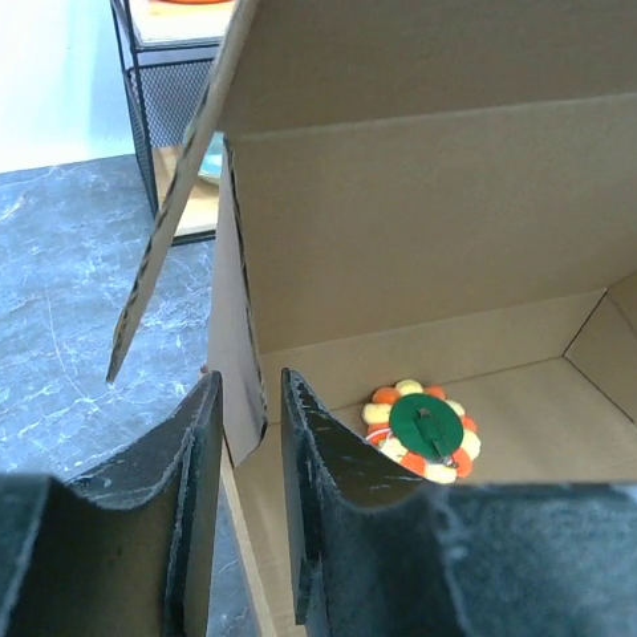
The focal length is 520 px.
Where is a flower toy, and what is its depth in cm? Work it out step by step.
Location: (424, 430)
Edge pixels: (374, 394), (471, 462)
Apparent size = sqrt((471 - 374)^2 + (462 - 394)^2) = 118 px
Physical size ≈ 6.5 cm
Depth = focal length * physical size / apparent size = 520 * 6.5 / 118 = 28.6 cm
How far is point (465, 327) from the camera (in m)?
0.304
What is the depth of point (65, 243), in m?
0.449
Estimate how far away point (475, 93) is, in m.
0.147
